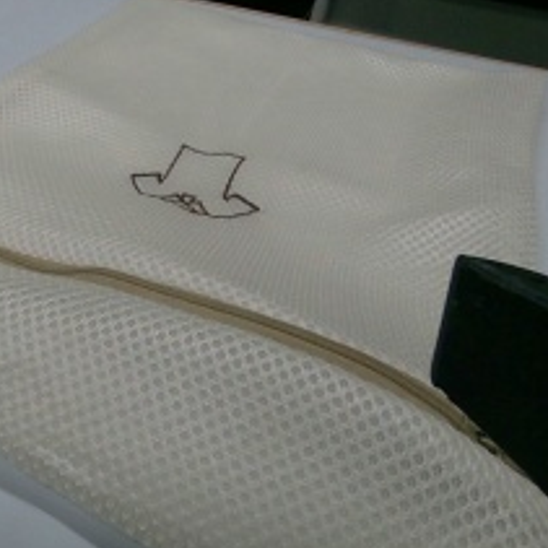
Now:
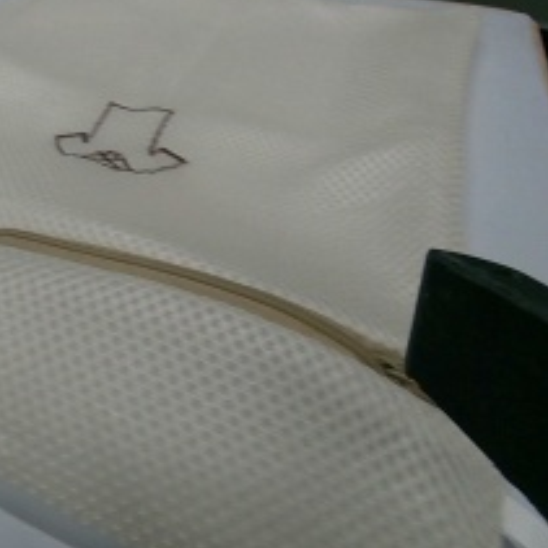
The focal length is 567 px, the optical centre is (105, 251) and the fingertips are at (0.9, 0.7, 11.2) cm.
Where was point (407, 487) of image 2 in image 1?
out of view
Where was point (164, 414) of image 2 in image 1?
[244, 455]
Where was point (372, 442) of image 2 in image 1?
[469, 510]
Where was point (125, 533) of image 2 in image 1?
out of view
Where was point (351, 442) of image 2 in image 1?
[451, 508]
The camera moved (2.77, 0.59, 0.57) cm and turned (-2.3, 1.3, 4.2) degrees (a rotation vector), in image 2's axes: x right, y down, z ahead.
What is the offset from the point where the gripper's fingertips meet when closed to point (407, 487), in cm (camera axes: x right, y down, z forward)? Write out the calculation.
Same point in image 1: out of view, so can't triangulate
Depth by eye ~ 13.2 cm
Right of the camera = (x - centre x) * depth / focal length = (407 - 105) * 13.2 / 567 = 7.0 cm
Down from the camera = (y - centre y) * depth / focal length = (487 - 251) * 13.2 / 567 = 5.5 cm
Offset = (right, down, depth) - fingertips = (7.0, 5.5, 13.2) - (0.9, 0.7, 11.2) = (6.1, 4.8, 2.0) cm
Would the fingertips close on that exact spot? no
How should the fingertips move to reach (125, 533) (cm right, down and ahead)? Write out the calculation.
Same point in image 1: out of view, so can't triangulate
Depth by eye ~ 13.7 cm
Right of the camera = (x - centre x) * depth / focal length = (125 - 105) * 13.7 / 567 = 0.5 cm
Down from the camera = (y - centre y) * depth / focal length = (533 - 251) * 13.7 / 567 = 6.8 cm
Offset = (right, down, depth) - fingertips = (0.5, 6.8, 13.7) - (0.9, 0.7, 11.2) = (-0.4, 6.1, 2.5) cm
Would the fingertips close on that exact spot? no
